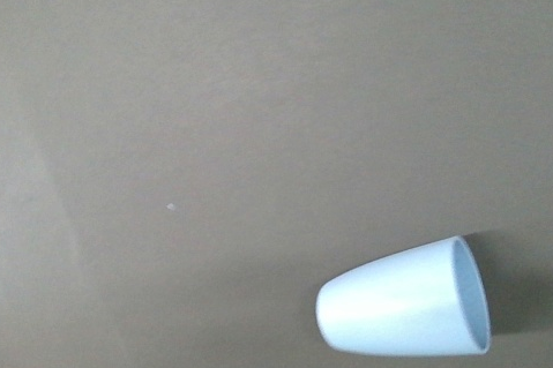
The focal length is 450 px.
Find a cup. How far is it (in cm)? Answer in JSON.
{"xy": [411, 302], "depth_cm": 28.2}
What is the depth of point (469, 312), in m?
0.30
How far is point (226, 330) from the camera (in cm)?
44.0
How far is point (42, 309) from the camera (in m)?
0.55
